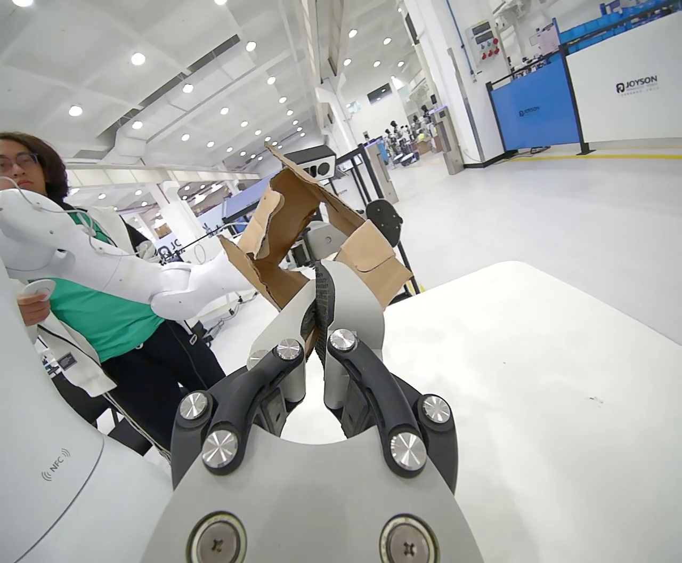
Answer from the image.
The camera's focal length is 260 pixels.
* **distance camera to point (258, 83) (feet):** 15.9
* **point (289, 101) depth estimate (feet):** 18.8
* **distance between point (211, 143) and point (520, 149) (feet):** 20.1
